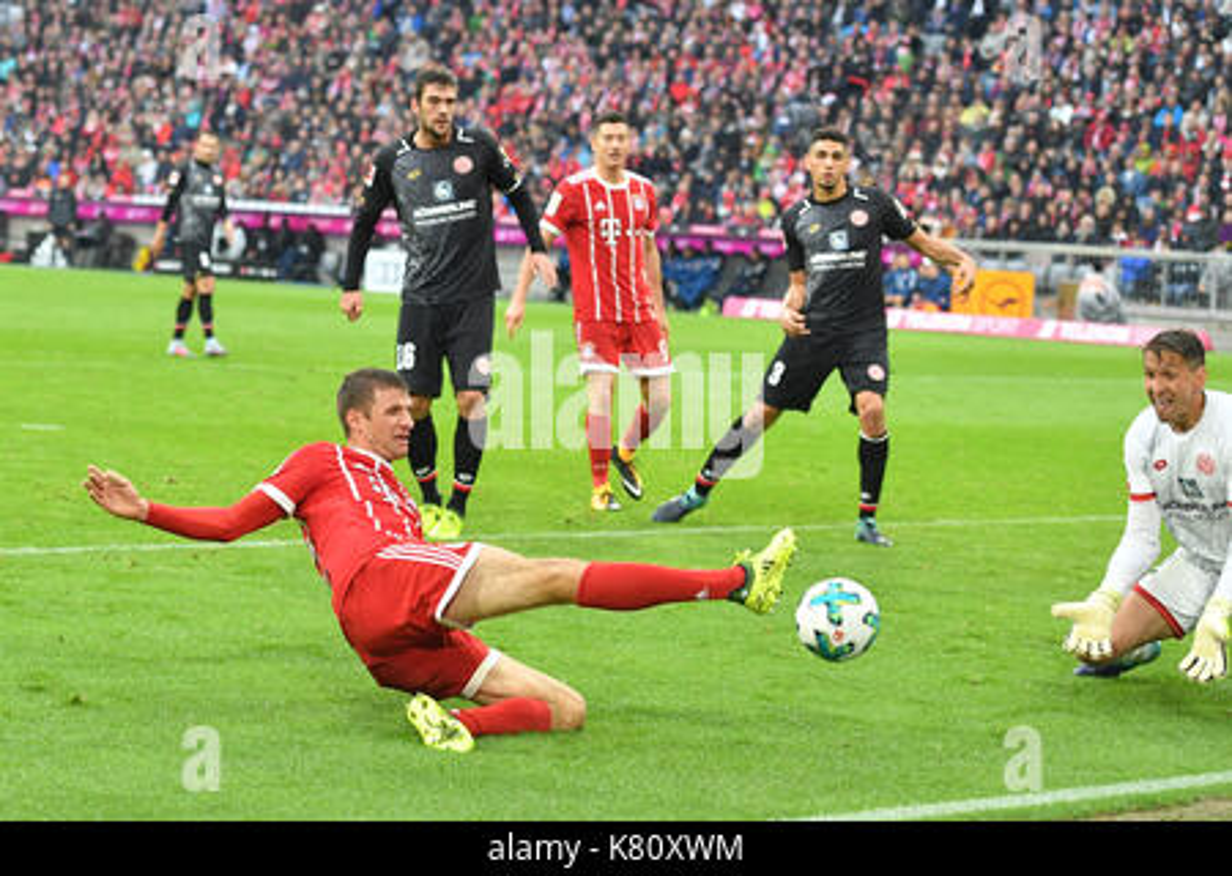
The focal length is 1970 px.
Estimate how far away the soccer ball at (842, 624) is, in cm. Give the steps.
Edges: (795, 619), (881, 619)
True span ≈ 30.3 cm
Apparent span = 881 − 795 = 86 px
Distance = focal length × true span ÷ apparent span = 1970 × 30.3 ÷ 86 = 694.1 cm
